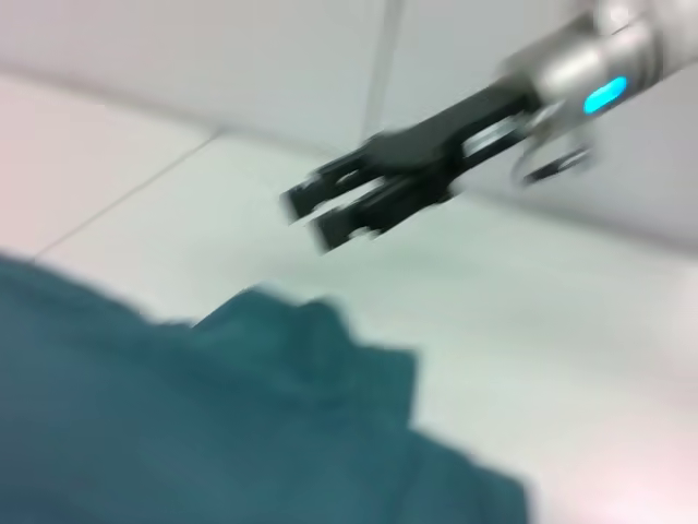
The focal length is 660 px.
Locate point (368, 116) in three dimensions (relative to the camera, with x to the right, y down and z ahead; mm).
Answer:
(30, -169, 749)

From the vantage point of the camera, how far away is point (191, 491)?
34.8 cm

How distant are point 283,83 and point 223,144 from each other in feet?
0.36

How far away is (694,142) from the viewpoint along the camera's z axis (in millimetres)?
670

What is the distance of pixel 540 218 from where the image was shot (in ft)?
2.46

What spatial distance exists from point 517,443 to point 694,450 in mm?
133

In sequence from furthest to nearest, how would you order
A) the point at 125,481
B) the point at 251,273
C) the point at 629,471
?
1. the point at 251,273
2. the point at 629,471
3. the point at 125,481

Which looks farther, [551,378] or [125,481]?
[551,378]

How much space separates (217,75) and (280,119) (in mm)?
88

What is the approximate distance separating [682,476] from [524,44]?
42.7cm

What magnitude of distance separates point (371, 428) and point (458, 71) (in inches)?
16.73

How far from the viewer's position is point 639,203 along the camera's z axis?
0.72 m

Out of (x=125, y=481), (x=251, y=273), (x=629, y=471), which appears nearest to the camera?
(x=125, y=481)

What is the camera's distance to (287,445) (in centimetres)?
39.9

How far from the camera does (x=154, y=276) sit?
1.804ft

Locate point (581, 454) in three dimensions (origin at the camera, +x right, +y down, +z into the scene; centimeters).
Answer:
(16.3, 12.8, 45.3)

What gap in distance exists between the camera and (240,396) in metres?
0.43

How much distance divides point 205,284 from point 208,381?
0.13m

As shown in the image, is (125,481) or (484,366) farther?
(484,366)

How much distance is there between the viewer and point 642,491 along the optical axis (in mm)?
432

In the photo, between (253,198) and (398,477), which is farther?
(253,198)

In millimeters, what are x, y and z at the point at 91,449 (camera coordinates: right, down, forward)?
(-140, 103, 376)

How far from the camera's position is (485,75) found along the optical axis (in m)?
0.69
